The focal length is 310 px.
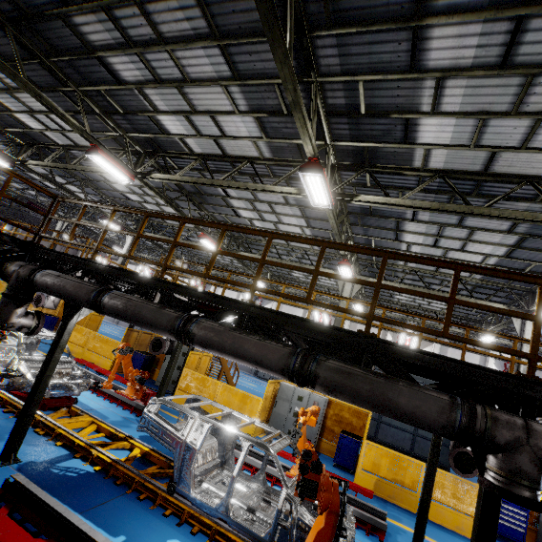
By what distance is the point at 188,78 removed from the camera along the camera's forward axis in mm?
7797

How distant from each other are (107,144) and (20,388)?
9.35 m

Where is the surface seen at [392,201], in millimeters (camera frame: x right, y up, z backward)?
(3233, 1811, -8029)

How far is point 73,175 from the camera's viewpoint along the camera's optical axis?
17.4 metres

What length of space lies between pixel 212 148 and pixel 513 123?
820 cm

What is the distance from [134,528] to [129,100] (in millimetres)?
10604

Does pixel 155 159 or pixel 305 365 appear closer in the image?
pixel 305 365

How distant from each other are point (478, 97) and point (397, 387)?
18.8 ft

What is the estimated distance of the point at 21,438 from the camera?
19.9 ft

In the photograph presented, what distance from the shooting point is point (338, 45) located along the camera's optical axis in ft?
19.0

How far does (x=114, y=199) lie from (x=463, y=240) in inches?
760

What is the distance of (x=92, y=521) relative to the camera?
5040 mm

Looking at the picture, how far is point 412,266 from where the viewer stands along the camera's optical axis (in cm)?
1460

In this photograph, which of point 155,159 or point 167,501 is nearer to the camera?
point 167,501

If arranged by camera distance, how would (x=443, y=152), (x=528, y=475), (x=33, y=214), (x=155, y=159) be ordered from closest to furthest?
(x=528, y=475), (x=443, y=152), (x=155, y=159), (x=33, y=214)

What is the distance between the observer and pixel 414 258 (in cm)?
452

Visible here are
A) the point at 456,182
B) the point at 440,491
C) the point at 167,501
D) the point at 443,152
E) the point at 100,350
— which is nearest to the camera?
the point at 167,501

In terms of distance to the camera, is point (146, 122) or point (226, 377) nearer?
point (146, 122)

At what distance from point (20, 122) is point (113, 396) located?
11.9m

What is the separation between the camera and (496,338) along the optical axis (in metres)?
16.5

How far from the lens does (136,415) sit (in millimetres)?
10275

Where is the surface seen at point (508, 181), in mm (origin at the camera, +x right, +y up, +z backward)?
(5750, 2144, -7276)

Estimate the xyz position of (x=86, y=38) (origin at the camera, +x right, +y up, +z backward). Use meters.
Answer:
(-4.42, 5.57, -7.71)
